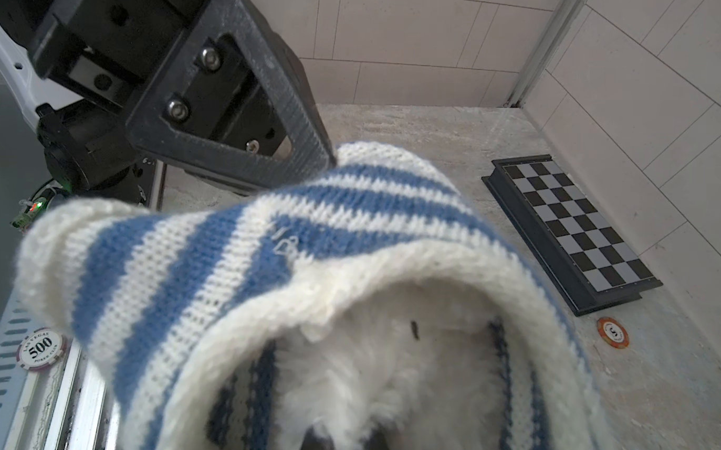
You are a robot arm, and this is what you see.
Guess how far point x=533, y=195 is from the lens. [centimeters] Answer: 57.3 centimeters from the camera.
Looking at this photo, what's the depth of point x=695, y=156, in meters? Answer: That's 0.547 meters.
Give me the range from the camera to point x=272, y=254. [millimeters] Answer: That's 73 millimeters.
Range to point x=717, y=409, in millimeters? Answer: Close to 464 millimeters.
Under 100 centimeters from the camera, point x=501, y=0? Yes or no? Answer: yes
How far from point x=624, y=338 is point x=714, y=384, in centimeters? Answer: That's roughly 11.4 centimeters.
